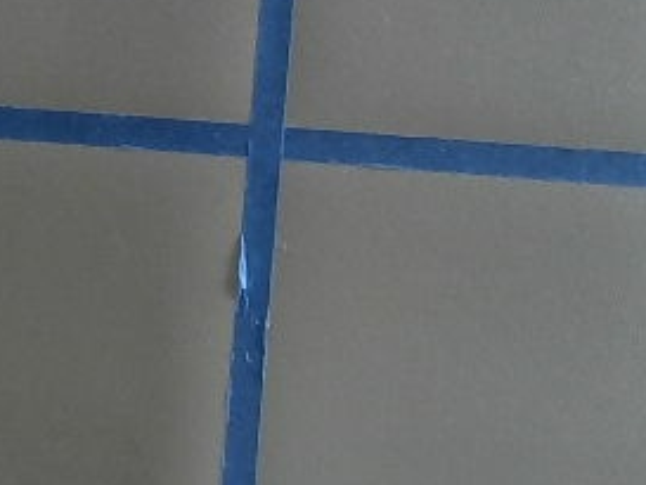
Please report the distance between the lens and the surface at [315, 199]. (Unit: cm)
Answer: approximately 33.1 cm
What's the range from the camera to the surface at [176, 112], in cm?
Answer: approximately 32.7 cm
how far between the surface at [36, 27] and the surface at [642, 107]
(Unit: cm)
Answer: approximately 18.4 cm
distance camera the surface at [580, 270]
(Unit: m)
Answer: approximately 0.336 m
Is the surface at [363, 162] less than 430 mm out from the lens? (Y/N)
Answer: Y
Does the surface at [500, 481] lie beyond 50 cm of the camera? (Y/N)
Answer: N
